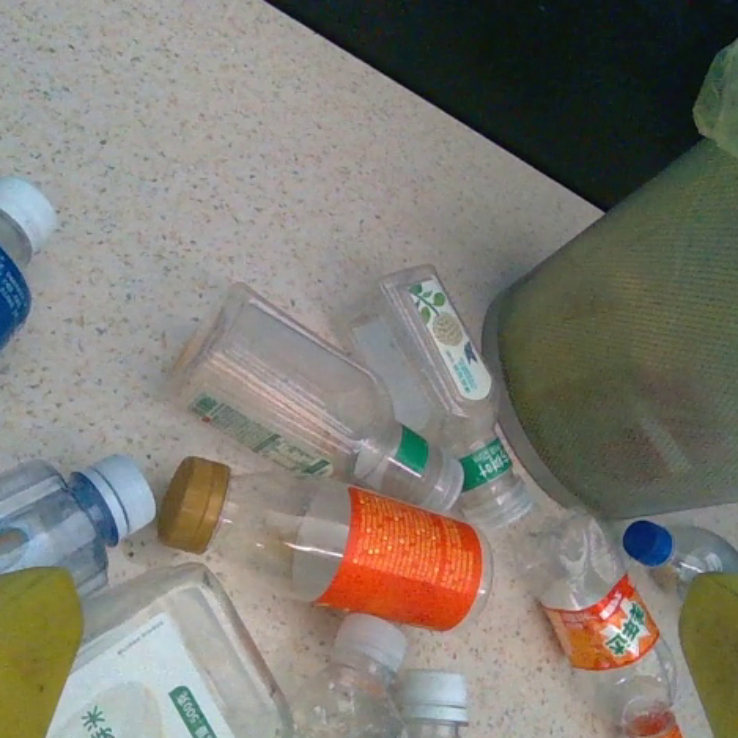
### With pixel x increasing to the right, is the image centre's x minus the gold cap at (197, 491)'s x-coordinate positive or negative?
Positive.

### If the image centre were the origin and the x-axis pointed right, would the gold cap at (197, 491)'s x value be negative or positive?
Negative.

